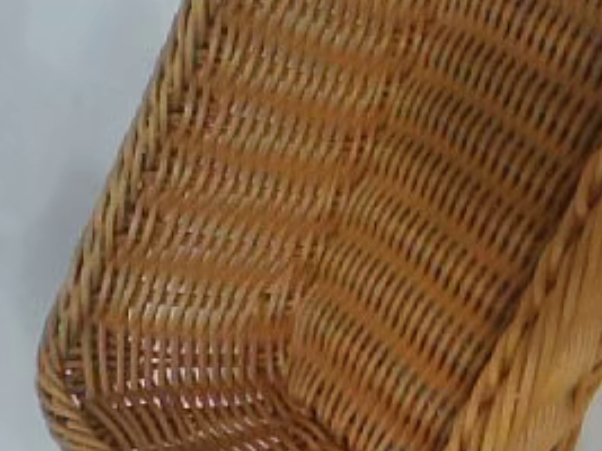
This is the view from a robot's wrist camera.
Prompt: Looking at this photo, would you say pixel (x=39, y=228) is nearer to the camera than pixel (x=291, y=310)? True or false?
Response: False

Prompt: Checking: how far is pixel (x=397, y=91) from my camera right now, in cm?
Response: 43 cm

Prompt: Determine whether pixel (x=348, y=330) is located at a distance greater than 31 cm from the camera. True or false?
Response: True

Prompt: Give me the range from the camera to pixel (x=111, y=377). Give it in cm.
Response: 42 cm

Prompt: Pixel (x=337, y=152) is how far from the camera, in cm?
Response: 43 cm

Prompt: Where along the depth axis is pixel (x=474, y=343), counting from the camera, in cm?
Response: 39 cm

